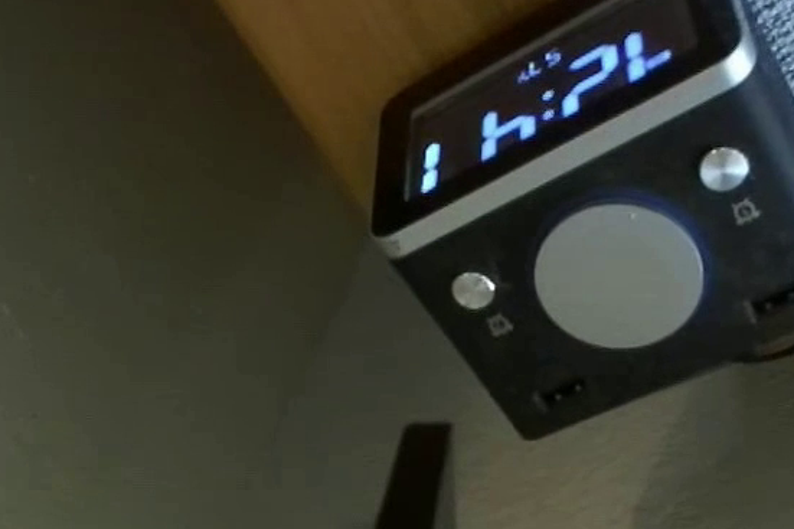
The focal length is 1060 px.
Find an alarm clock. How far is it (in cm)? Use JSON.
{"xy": [493, 237], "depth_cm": 24.8}
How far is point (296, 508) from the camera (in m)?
0.580
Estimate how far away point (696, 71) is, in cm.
22.7
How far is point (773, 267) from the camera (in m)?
0.244
